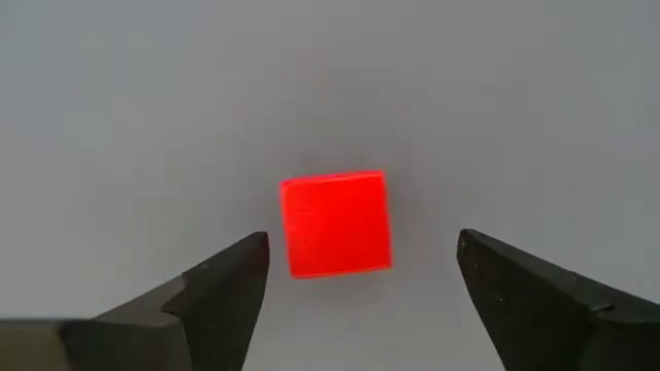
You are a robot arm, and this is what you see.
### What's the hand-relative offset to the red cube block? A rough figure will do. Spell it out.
left: nine millimetres, up: eleven millimetres and back: five millimetres

